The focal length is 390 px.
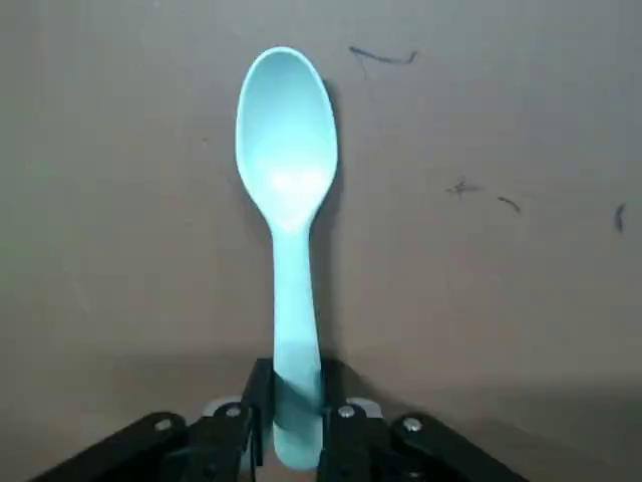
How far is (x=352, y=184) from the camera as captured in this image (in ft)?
0.421

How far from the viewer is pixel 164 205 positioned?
16.3 centimetres

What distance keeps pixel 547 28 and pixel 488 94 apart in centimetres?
2.0

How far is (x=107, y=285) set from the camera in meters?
0.190

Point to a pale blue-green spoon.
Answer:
(288, 191)

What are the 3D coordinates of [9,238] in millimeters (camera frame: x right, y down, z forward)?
(-170, -2, 210)

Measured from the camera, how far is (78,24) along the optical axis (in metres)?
0.153

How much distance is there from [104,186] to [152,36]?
0.068 m

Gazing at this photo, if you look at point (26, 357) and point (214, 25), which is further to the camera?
point (26, 357)

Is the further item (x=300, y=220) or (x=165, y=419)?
(x=300, y=220)

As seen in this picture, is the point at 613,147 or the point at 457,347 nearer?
the point at 613,147

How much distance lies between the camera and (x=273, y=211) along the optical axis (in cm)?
13.3

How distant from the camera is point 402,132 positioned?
0.118m

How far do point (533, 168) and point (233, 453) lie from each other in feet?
0.347

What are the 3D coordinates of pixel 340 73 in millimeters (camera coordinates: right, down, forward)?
(6, -53, 121)

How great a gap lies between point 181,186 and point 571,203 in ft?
0.446

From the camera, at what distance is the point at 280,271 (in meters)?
0.136

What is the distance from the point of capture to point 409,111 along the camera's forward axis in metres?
0.116
